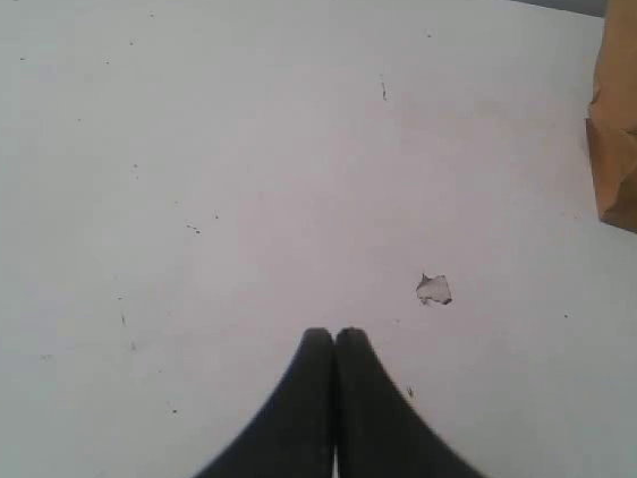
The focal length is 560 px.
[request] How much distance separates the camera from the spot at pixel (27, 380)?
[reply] Around 24.6 cm
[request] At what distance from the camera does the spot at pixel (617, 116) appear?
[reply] Around 38.1 cm
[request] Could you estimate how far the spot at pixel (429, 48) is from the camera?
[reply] Around 53.8 cm
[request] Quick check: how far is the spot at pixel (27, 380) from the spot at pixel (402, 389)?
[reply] Around 16.7 cm
